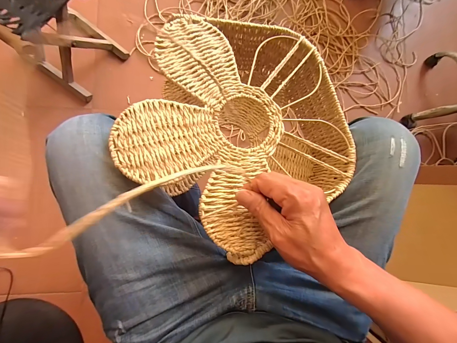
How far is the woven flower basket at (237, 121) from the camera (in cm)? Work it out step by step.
Edge pixels: (156, 36), (344, 189)
Physical size ≈ 40.4 cm
Apparent size = sqrt((344 - 156)^2 + (189 - 36)^2) = 242 px
Focal length ≈ 220 px
Depth = focal length * physical size / apparent size = 220 * 40.4 / 242 = 36.7 cm
